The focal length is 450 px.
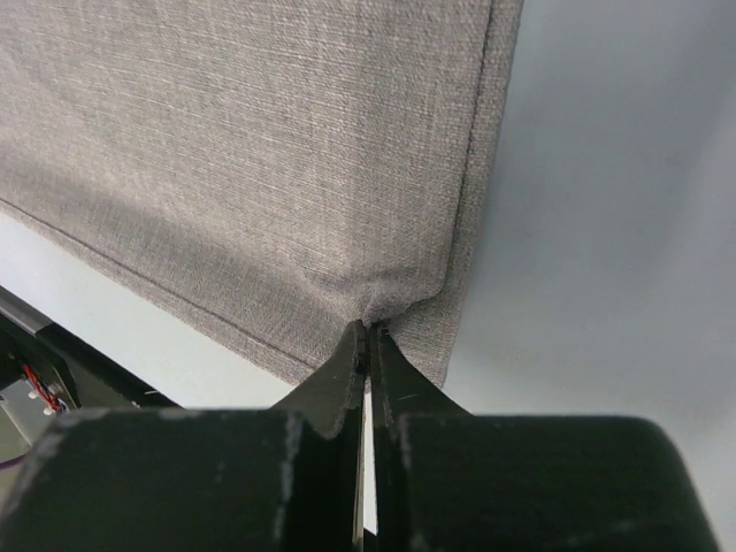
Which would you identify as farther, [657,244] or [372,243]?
[372,243]

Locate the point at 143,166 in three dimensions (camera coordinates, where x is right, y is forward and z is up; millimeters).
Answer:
(-102, 198, 49)

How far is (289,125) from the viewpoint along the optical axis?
14.4cm

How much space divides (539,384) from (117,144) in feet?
0.668

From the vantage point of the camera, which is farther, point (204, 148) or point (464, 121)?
point (204, 148)

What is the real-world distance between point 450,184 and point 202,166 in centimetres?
10.4

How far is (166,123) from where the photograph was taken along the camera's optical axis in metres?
0.176

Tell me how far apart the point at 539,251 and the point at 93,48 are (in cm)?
18.8

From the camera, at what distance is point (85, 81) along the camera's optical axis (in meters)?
0.191

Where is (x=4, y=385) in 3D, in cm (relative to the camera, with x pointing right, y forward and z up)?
(-37.3, 44.7, -11.4)

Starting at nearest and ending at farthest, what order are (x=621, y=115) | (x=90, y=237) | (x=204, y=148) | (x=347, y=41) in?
(x=621, y=115) → (x=347, y=41) → (x=204, y=148) → (x=90, y=237)

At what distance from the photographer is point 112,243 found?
0.244m

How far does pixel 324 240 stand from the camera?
157mm

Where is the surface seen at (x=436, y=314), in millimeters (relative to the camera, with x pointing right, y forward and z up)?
(22, 148, -13)

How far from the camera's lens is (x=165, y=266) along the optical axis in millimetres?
225

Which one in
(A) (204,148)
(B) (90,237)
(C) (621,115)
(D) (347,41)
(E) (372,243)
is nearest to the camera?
(C) (621,115)

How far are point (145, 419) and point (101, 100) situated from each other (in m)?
0.208

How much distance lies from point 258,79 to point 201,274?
103mm

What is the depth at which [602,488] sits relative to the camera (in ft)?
0.095

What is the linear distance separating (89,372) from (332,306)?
323 millimetres

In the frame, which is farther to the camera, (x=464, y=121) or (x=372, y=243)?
(x=372, y=243)

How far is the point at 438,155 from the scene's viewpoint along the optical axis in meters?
0.121

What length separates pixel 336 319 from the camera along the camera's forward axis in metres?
0.174
